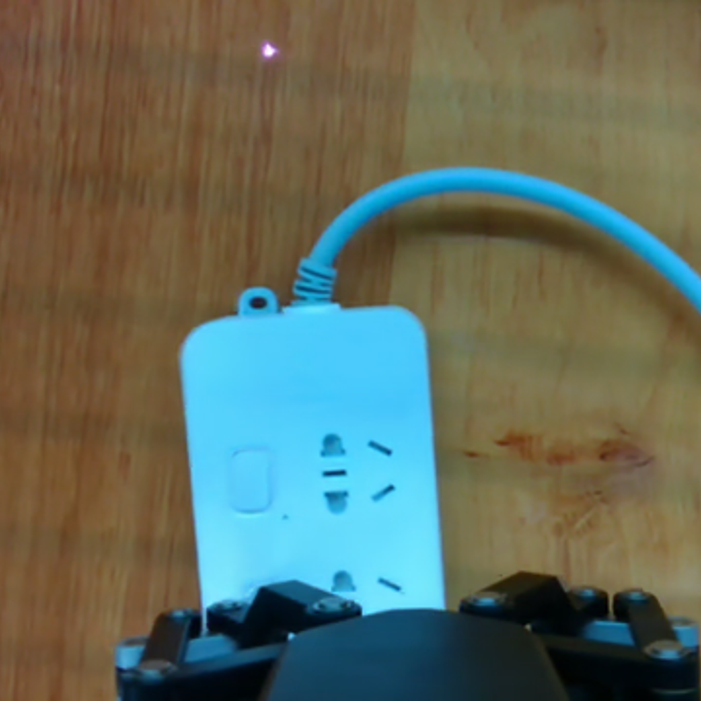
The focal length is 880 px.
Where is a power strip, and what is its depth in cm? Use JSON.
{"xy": [306, 376], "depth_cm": 26.5}
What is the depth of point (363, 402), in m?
0.27
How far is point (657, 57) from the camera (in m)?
0.28
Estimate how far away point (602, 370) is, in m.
0.29
